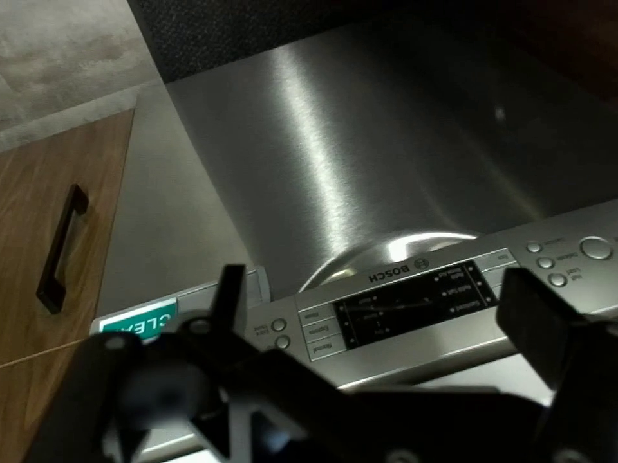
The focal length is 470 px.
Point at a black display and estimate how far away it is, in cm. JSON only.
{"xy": [414, 306], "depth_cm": 37.5}
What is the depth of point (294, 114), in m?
0.69
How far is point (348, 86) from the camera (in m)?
0.71
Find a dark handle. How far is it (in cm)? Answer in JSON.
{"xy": [59, 245], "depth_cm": 57.5}
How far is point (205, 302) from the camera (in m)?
0.44
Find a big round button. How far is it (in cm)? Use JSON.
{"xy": [596, 248], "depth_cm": 37.4}
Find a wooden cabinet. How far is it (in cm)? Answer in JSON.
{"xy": [3, 256], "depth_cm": 64.4}
